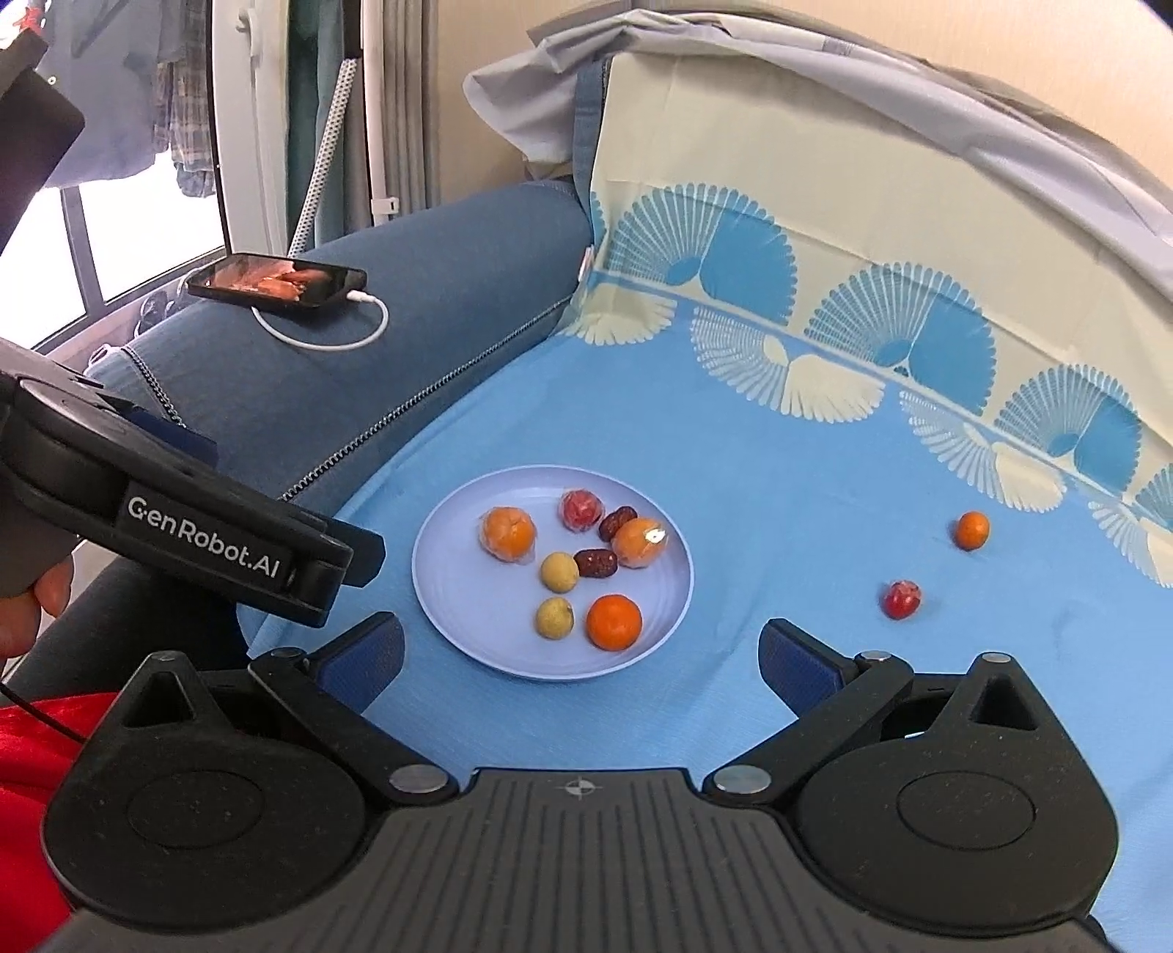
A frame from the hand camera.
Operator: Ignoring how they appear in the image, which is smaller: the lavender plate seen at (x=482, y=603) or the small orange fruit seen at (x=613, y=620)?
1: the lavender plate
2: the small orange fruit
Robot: 2
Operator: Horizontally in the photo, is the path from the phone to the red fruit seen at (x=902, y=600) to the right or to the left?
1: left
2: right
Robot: 2
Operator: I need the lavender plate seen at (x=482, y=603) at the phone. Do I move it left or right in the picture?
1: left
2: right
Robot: 1
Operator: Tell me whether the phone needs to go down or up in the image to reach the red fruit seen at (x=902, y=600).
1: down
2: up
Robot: 1
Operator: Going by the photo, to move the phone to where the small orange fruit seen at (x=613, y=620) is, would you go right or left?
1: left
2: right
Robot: 2
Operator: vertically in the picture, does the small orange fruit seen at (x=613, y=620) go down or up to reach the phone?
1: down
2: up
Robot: 2
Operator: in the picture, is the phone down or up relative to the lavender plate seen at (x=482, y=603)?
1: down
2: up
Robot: 2
